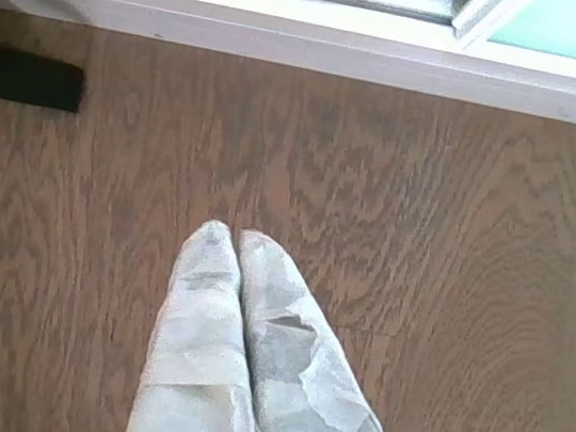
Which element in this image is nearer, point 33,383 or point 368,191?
point 33,383

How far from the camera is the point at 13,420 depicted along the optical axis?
561 mm

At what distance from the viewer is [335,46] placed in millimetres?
625

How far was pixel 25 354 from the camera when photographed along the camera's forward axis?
57.2cm

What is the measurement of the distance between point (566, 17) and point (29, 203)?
0.448 meters

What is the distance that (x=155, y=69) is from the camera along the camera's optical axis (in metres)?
0.631

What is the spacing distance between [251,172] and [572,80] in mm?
277

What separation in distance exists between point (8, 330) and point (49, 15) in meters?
0.288

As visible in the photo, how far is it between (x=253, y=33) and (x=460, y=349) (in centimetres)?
34.1

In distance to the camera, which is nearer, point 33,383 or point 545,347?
point 33,383

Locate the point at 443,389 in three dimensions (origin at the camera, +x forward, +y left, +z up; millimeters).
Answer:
(648, -141, -161)

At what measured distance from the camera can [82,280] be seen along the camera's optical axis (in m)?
0.592

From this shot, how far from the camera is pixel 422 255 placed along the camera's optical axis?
66.0 centimetres

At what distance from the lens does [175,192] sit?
0.620 metres

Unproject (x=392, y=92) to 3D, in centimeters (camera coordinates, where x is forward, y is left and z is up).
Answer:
(67.2, -9.2, 11.2)

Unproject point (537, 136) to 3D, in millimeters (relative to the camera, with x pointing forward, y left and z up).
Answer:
(697, -228, 72)

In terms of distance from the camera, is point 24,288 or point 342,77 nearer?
point 24,288

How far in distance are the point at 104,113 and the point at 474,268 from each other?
0.369m

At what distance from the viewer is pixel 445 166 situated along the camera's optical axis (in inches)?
26.57

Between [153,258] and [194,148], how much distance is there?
0.107m

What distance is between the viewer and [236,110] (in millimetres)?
642
